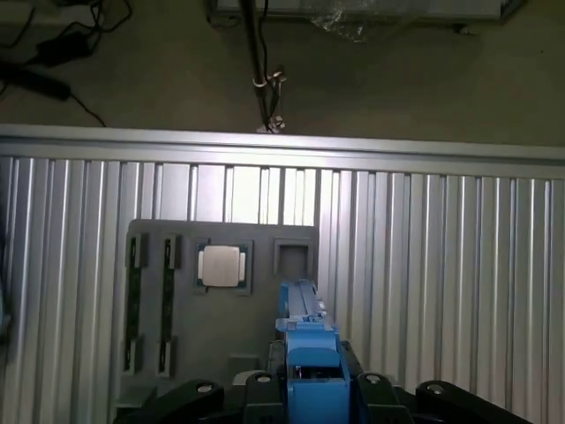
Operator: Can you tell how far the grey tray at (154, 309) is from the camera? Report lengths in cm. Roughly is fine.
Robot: The z-distance from the camera to the grey tray at (154, 309) is 37cm.
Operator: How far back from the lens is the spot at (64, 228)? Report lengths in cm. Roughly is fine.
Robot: From the lens, the spot at (64, 228) is about 38cm away.
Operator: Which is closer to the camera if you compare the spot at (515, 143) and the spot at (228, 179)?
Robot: Looking at the spot at (515, 143) and the spot at (228, 179), what sits nearer the lens is the spot at (228, 179).
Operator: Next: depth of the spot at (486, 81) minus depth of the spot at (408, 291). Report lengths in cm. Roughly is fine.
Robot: The front-to-back separation from the spot at (408, 291) back to the spot at (486, 81) is 86cm.
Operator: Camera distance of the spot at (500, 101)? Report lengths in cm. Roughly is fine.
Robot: Looking through the camera, the spot at (500, 101) is about 123cm away.
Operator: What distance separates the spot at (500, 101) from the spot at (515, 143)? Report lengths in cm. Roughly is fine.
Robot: The spot at (500, 101) and the spot at (515, 143) are 16cm apart.
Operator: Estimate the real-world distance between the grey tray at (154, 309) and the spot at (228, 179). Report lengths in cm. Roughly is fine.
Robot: From the grey tray at (154, 309) to the spot at (228, 179) it is 16cm.
